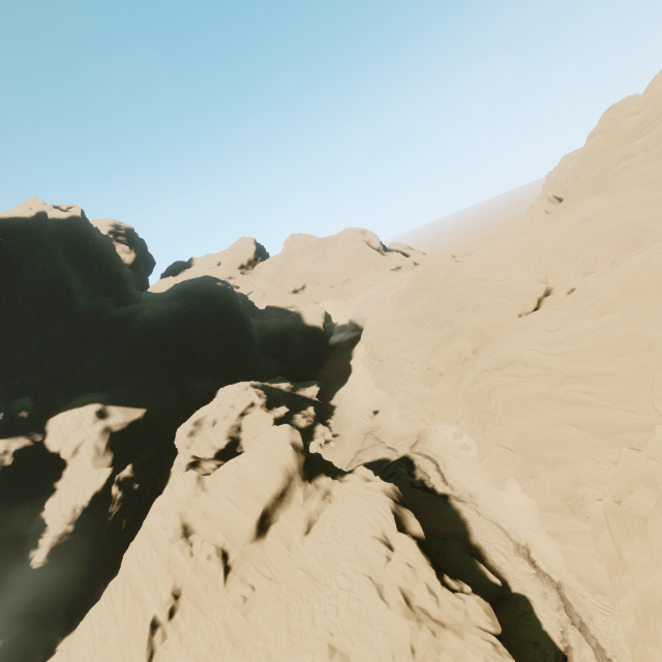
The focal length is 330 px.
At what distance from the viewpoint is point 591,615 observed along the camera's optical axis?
1764 cm

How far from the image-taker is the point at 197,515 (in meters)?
22.4

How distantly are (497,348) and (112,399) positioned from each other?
149 feet

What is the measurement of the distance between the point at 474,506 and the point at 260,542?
17.1 metres

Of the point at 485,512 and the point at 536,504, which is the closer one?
the point at 536,504

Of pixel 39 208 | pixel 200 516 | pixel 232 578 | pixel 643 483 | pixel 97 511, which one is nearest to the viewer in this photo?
pixel 643 483

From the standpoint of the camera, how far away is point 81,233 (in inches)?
2108

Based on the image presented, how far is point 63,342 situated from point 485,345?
5462 cm

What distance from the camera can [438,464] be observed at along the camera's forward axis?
107ft

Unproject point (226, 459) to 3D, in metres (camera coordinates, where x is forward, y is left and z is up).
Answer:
(39.62, 12.57, -15.42)

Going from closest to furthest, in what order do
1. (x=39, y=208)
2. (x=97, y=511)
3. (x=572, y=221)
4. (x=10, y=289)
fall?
1. (x=572, y=221)
2. (x=97, y=511)
3. (x=10, y=289)
4. (x=39, y=208)

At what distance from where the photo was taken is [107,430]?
3934 cm

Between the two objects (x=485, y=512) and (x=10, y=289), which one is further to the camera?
(x=10, y=289)

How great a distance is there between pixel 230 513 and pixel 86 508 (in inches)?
942

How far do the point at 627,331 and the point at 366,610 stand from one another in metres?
22.4

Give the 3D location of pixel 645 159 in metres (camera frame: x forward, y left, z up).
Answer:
(28.16, -26.79, 14.56)

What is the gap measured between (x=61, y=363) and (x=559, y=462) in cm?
5731

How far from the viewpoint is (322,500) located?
24.3 m

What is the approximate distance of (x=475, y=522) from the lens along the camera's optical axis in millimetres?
25312

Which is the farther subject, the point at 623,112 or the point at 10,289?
the point at 10,289

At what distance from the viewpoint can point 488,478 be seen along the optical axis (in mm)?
28312

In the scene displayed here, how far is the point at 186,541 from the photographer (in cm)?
2067

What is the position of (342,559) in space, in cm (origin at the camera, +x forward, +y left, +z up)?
(1934, -70, -1333)
